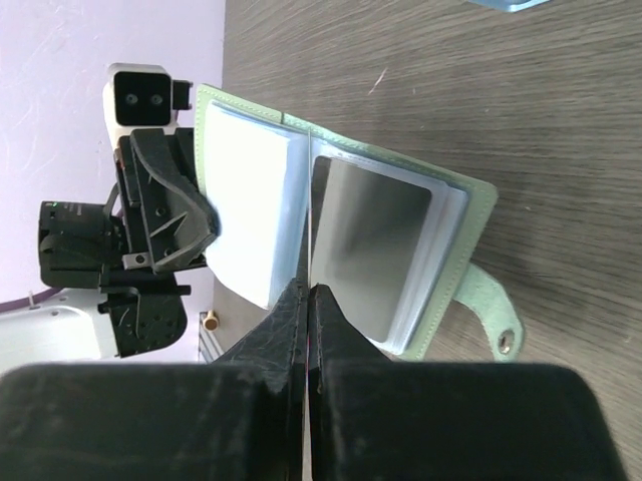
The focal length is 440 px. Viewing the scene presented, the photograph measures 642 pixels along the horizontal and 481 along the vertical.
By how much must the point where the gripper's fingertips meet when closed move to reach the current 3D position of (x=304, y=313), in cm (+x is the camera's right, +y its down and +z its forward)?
(0.0, 0.1, -3.9)

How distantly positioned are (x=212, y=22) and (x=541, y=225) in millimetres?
657

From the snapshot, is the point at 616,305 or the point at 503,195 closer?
the point at 616,305

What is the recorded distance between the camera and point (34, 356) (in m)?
0.36

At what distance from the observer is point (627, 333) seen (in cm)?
16.0

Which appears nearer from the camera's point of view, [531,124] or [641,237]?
[641,237]

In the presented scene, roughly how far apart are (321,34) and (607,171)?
0.899 feet

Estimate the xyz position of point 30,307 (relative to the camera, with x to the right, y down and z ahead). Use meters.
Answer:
(-0.246, 0.057, 0.363)

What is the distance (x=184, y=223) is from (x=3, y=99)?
52.0 cm

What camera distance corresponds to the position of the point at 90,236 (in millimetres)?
347

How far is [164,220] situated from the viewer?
0.957 feet

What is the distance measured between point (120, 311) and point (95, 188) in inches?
14.97

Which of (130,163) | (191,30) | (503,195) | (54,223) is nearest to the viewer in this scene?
(503,195)

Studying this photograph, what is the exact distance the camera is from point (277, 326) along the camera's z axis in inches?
3.92

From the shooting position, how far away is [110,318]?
0.37m

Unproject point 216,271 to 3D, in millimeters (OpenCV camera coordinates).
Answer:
(-62, 18, 255)

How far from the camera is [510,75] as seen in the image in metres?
0.20

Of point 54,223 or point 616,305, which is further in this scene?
point 54,223

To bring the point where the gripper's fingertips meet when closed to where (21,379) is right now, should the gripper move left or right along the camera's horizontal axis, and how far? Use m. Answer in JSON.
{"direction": "left", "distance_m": 0.019}

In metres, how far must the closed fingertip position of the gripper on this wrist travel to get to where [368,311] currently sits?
0.06

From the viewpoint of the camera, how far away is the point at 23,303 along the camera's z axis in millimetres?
367

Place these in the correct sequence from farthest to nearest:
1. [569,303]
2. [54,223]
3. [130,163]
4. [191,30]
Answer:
1. [191,30]
2. [54,223]
3. [130,163]
4. [569,303]

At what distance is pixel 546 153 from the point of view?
0.19 meters

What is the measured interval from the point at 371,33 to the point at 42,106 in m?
0.54

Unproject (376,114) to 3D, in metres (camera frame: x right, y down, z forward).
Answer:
(0.038, -0.087, 0.300)

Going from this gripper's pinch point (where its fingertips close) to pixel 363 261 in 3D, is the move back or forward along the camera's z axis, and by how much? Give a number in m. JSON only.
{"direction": "forward", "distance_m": 0.041}

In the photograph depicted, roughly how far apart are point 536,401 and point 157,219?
0.946 feet
